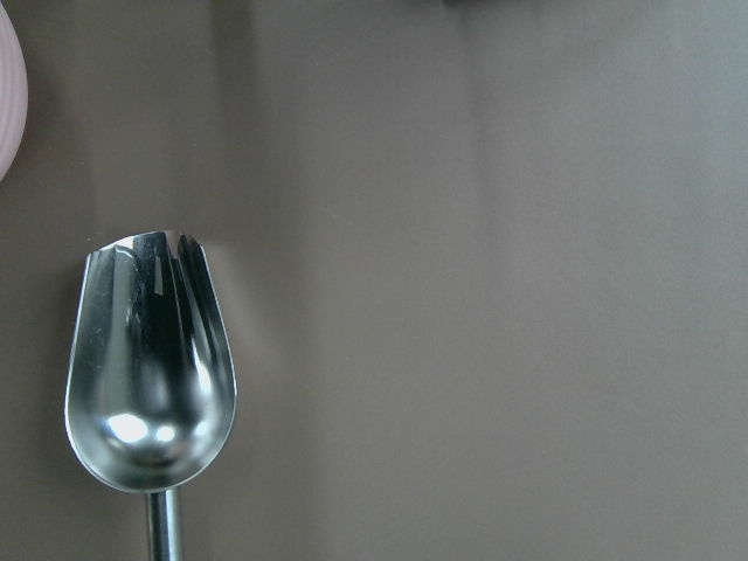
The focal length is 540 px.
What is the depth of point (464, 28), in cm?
32.1
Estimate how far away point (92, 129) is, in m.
0.329
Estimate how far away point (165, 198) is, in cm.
33.1
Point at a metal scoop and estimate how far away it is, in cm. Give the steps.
Location: (150, 373)
Edges: (139, 492), (171, 233)
Span in pixels = sqrt((171 - 139)^2 + (492 - 233)^2) = 261 px
True span ≈ 14.7 cm
Distance from the camera = focal length * true span / span in pixels = 540 * 14.7 / 261 = 30.4 cm
